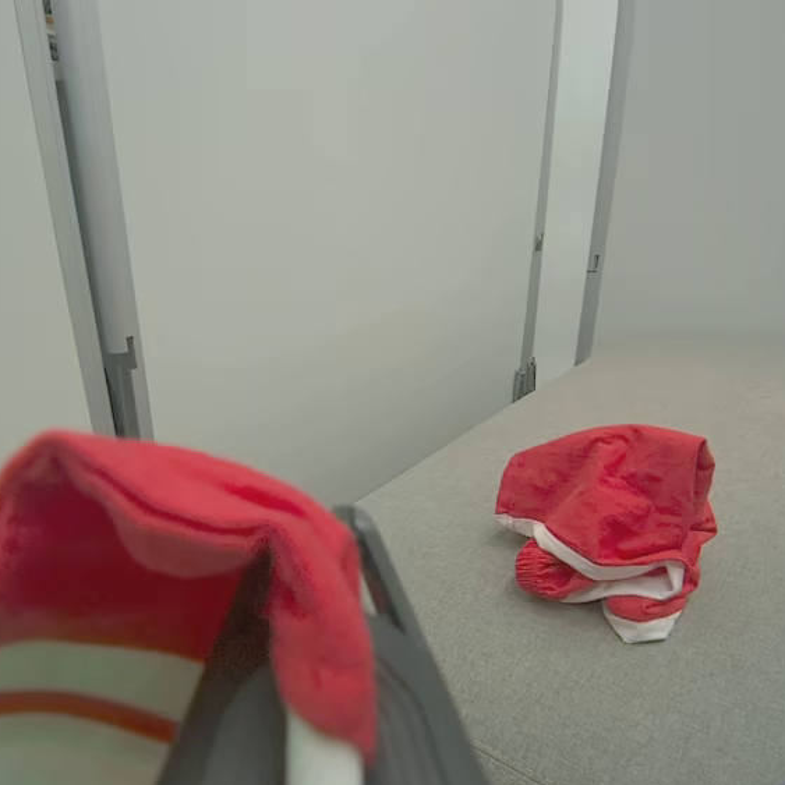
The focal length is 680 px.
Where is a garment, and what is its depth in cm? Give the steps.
Pixel: (605, 490)
Opposite edges: (601, 426), (614, 628)
Apparent size = √((614 - 601)² + (628 - 426)²) = 202 px
Physical size ≈ 14.3 cm
Distance = focal length · physical size / apparent size = 680 · 14.3 / 202 = 48.1 cm
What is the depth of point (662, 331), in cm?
137.7
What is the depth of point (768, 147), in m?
1.141
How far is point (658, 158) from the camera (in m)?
1.260
